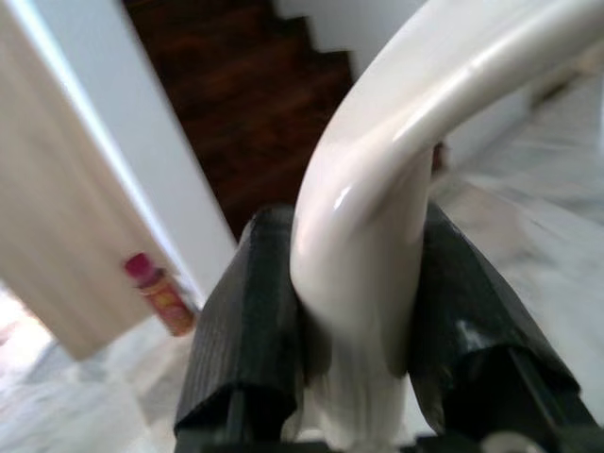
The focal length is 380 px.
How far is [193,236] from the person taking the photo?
966mm

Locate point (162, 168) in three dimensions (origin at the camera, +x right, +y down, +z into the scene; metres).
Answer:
(-0.323, -0.124, 0.878)

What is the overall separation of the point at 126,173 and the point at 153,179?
0.192 feet

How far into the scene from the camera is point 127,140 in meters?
0.836

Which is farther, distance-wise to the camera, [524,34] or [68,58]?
[68,58]

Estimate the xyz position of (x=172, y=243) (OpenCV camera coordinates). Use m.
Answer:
(-0.325, 0.054, 0.949)

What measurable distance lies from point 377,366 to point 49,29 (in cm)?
94.1

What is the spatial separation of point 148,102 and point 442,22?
872 millimetres

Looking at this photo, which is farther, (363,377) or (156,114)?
(156,114)

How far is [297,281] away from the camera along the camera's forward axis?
0.062 metres

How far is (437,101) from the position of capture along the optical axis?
74mm

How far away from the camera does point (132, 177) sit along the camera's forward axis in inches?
33.90

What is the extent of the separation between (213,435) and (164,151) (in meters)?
0.867

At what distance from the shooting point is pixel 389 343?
65mm

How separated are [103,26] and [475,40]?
0.918 metres

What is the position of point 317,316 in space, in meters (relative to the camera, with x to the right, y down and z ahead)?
(0.002, 0.015, 0.062)

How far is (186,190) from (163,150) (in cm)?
10.6

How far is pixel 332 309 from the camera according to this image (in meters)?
0.060

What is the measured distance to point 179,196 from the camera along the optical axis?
0.913m

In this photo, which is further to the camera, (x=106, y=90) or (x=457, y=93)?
(x=106, y=90)

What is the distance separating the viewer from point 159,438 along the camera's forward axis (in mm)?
997
